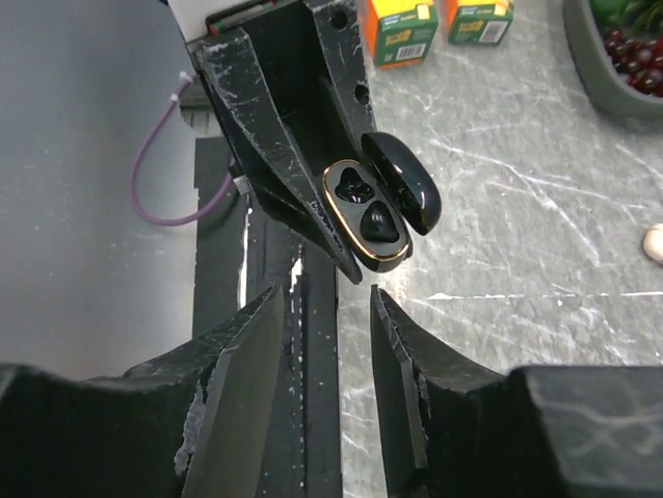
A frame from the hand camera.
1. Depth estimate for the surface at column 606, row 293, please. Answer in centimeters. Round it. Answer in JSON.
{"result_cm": 47}
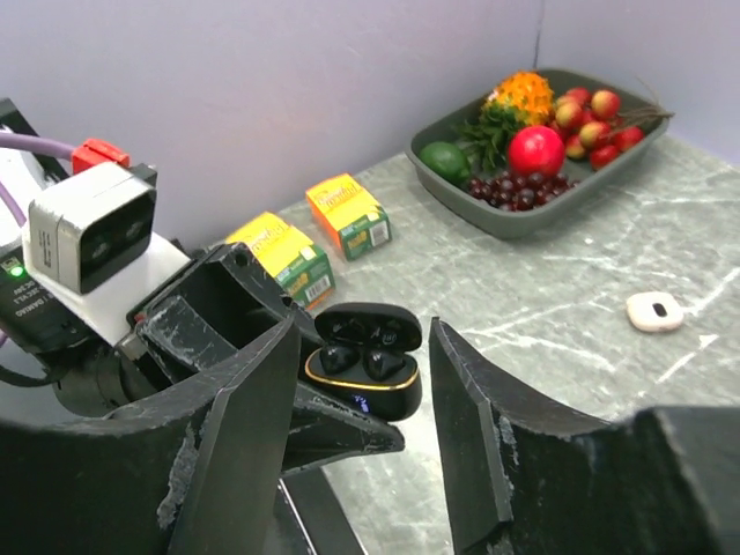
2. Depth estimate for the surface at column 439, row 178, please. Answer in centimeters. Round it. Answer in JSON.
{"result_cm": 62}
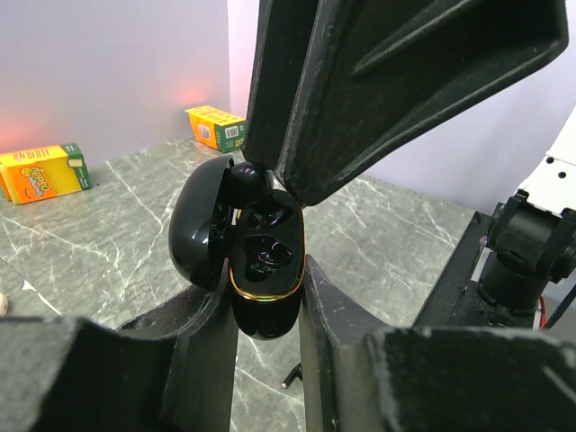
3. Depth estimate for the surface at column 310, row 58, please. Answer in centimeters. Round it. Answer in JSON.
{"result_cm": 9}
